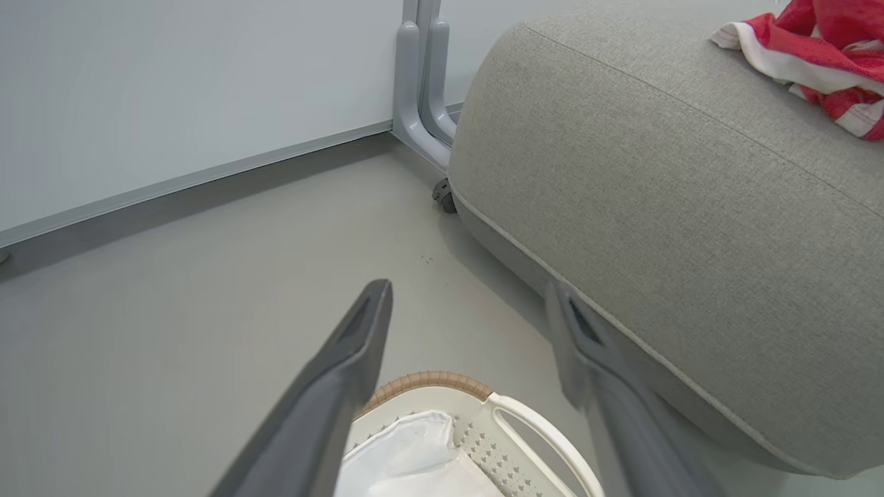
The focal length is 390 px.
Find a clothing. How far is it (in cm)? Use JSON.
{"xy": [859, 47], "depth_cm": 26.7}
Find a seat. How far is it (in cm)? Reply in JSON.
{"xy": [703, 197], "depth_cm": 31.5}
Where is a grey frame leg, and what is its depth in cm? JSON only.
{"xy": [406, 88], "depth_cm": 65.2}
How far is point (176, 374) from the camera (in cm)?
40.8
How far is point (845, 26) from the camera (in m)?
0.268
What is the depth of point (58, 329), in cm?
41.0
